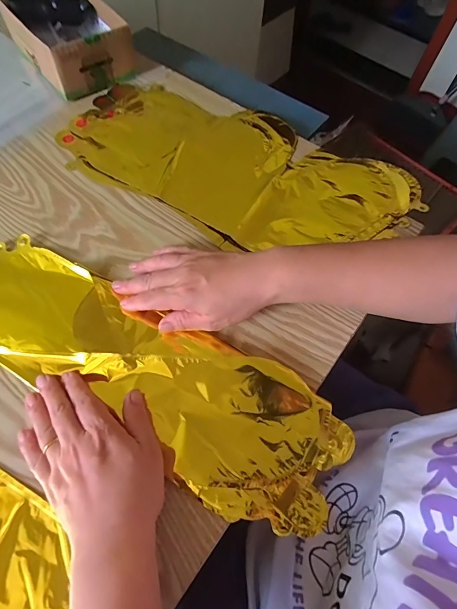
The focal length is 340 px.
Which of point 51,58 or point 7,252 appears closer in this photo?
point 7,252

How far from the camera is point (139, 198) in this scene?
0.432m

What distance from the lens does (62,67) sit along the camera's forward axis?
47.2 cm

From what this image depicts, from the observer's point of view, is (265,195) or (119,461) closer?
(119,461)

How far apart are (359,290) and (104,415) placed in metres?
0.243

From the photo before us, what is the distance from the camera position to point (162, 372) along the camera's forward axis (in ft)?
1.045

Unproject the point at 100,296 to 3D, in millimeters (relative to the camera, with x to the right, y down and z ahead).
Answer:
(-133, -8, 356)

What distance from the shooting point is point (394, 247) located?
31.1cm

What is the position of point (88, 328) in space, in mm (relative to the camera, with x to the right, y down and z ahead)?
(-137, 24, 333)

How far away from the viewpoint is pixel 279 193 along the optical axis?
0.436 meters

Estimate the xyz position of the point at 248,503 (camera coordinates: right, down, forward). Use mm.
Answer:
(16, 162, 279)

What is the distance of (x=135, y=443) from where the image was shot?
0.878ft

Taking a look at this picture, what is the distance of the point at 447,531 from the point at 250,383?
0.170 metres

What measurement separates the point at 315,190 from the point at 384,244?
168 mm

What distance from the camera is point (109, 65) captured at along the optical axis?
1.661 feet

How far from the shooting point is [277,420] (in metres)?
0.306

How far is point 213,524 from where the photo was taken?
273 millimetres

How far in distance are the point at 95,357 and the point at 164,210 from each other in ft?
0.656

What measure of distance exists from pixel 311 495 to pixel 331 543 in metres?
0.082

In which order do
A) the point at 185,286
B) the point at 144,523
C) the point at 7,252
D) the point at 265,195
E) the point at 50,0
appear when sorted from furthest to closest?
the point at 50,0, the point at 265,195, the point at 7,252, the point at 185,286, the point at 144,523

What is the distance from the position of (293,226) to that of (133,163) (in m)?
0.230

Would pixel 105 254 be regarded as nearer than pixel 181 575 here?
No

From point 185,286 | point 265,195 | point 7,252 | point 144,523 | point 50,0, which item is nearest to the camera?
point 144,523
